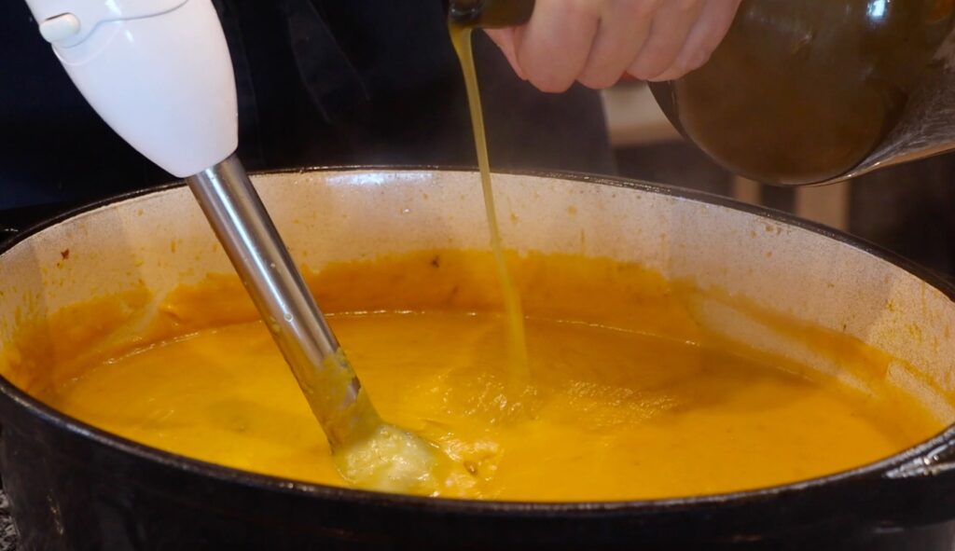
- What's the range from the camera to the stainless steel blender shaft seen at (x=281, y=298), in inches? Number only.
= 26
